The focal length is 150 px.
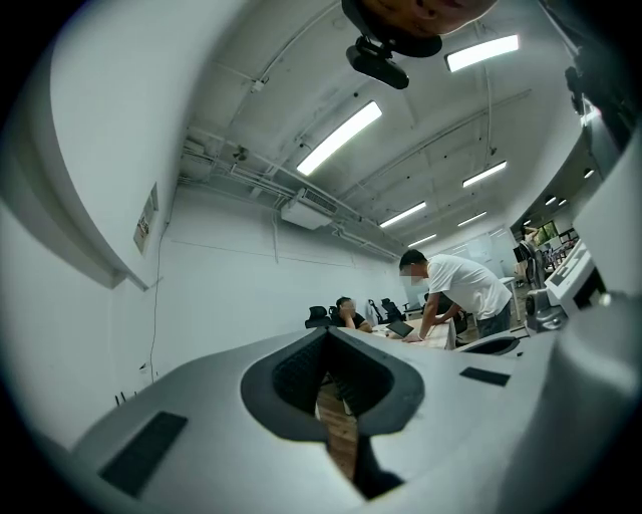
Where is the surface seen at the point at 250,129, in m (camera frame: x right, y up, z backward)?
(-0.876, 1.535, -1.395)

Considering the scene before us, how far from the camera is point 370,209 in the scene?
3981 millimetres

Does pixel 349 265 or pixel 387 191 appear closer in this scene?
pixel 387 191

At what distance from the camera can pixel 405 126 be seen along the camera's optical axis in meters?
1.68

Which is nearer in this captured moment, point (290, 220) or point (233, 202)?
point (233, 202)

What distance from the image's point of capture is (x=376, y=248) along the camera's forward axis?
15.325 feet

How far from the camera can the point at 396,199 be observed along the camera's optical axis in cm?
369.0

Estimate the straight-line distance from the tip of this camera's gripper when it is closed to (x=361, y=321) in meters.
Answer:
1.77

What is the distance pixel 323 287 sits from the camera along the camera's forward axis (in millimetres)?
3034

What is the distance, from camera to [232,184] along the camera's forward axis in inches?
83.04

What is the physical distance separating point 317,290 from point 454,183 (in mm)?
4623

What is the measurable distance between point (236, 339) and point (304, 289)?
138.0 centimetres

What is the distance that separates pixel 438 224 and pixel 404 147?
4783 millimetres

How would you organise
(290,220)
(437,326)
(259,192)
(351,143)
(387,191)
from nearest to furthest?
(437,326) < (351,143) < (259,192) < (290,220) < (387,191)

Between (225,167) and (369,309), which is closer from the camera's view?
(225,167)

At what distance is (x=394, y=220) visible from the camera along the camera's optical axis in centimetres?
325.2

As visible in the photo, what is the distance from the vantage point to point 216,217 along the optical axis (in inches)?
74.26

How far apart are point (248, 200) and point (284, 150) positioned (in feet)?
3.34

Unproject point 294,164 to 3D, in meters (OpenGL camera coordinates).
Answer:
(-0.449, 1.440, -2.121)

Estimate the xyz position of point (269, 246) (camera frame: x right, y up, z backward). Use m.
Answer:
(-0.898, 0.170, -2.433)

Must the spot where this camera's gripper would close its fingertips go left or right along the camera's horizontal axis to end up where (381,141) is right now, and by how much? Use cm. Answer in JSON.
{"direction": "right", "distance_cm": 89.2}

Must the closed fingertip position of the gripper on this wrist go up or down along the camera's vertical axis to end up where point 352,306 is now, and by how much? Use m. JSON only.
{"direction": "down", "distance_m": 0.523}

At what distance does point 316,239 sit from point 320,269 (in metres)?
0.70

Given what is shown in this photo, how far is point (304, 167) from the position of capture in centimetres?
165.5

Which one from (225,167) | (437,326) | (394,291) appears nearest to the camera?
(437,326)

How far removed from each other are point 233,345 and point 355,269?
3.34 m

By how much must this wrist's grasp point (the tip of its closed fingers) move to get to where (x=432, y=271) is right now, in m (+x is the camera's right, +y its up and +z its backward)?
(0.782, -0.054, -0.844)
